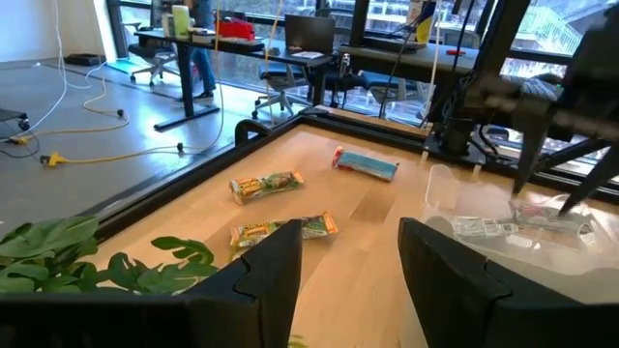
**Question:** Compute the depth difference, point 211,40 minus point 239,269.
**Answer:** Around 7.0 feet.

**Question:** Compute the depth difference, point 552,46 minus point 43,212.
**Answer:** Around 3.2 feet.

**Question:** Compute the depth difference, point 487,40 minus point 354,292.
**Answer:** Around 0.7 feet.

**Question:** What's the camera depth reading for point 115,71?
**Answer:** Around 14.2 feet.

